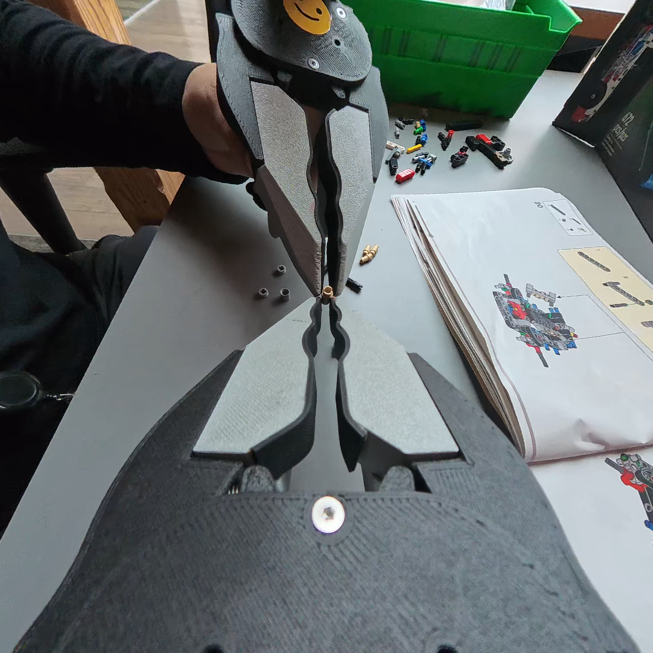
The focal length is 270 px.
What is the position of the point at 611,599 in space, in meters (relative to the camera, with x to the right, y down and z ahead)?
(0.144, 0.138, 0.138)

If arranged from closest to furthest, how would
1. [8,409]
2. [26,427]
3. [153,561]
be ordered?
1. [153,561]
2. [8,409]
3. [26,427]

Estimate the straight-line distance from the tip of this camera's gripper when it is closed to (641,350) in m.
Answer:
0.24

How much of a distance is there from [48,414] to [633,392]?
43.8 cm

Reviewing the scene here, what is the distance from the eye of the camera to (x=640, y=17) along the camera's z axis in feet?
1.00

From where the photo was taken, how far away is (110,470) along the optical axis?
0.516 ft

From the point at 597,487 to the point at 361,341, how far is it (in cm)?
18.5

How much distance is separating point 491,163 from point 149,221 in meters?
1.02

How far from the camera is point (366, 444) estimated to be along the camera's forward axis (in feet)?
0.22

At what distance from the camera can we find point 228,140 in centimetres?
19.1

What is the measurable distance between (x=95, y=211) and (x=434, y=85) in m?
1.46

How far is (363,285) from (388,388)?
164mm

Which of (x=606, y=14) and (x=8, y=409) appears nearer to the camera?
(x=8, y=409)

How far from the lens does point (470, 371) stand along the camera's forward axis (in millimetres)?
202

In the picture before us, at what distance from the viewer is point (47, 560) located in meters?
0.14

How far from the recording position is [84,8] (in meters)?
0.55

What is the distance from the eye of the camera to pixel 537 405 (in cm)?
16.9

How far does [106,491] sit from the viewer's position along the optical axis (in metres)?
0.15

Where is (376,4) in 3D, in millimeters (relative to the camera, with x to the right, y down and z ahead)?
(59, -377, 321)

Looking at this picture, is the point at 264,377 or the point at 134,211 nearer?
the point at 264,377

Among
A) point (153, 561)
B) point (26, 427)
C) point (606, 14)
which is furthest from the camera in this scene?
point (606, 14)

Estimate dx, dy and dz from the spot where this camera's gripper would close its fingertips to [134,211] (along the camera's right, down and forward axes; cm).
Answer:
(-63.1, -36.7, 75.0)

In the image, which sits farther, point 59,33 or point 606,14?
point 606,14

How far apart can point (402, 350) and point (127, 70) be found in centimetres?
30.9

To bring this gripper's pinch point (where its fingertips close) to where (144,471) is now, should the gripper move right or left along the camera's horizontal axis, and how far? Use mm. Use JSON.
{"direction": "left", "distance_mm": 39}

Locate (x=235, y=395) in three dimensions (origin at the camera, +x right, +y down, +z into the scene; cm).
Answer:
(-2.6, 2.0, 7.9)

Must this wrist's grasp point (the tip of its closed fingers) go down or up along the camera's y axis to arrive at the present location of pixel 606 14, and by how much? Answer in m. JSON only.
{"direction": "up", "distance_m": 0.511}
